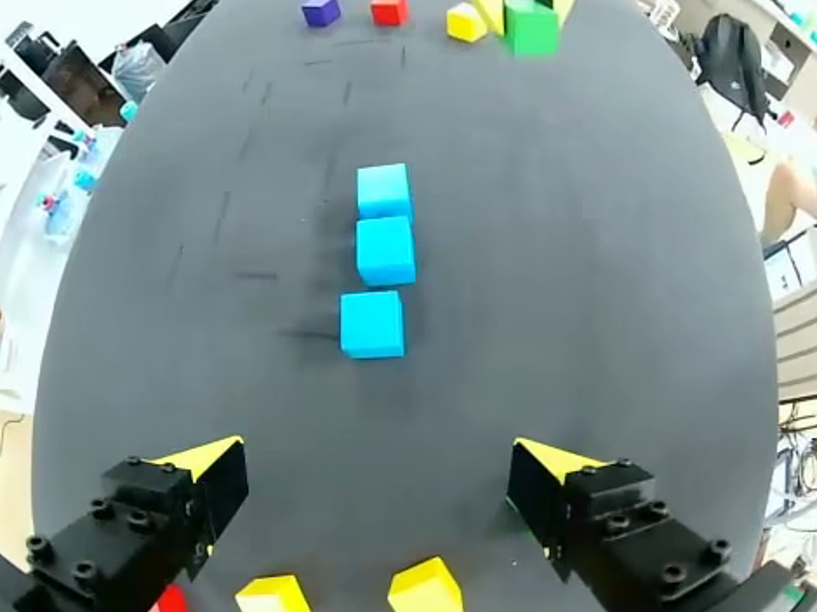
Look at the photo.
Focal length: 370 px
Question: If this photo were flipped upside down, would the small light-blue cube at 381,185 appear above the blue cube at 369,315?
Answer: no

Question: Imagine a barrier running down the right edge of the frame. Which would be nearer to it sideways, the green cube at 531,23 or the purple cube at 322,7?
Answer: the green cube

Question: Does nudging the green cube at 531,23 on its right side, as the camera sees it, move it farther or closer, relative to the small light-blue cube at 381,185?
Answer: closer

